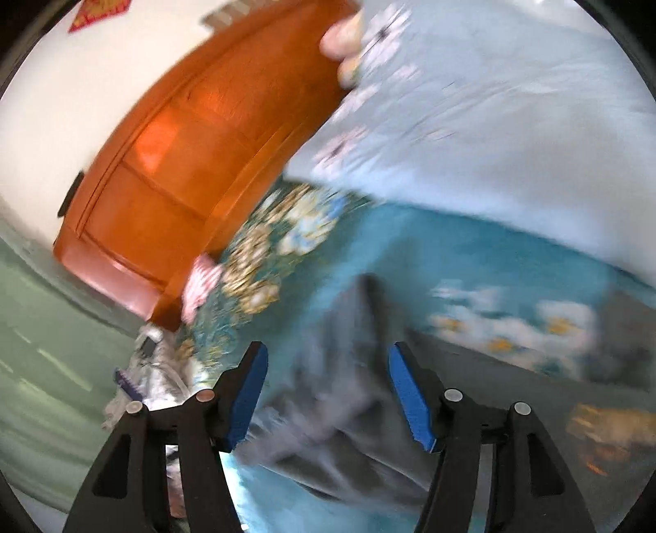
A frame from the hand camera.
Q: Could you estimate how far the wooden headboard @ (x=192, y=164) is from the camera?
A: Around 691 millimeters
Q: distance camera the point at (x=263, y=197)
A: Around 775 millimeters
Q: Which is closer to where the photo was taken from, the point at (x=241, y=394) or the point at (x=324, y=108)?
A: The point at (x=241, y=394)
Q: In this picture, how far from the camera is the point at (x=186, y=263)?
A: Around 786 millimeters
Q: Work out how far the wooden headboard @ (x=192, y=164) is from the point at (x=252, y=164).
A: Around 220 millimeters
Q: hey which is further back, the point at (x=372, y=99) or the point at (x=252, y=164)
A: The point at (x=252, y=164)
Q: Give me the range from the camera to the point at (x=192, y=96).
A: Around 597 millimeters
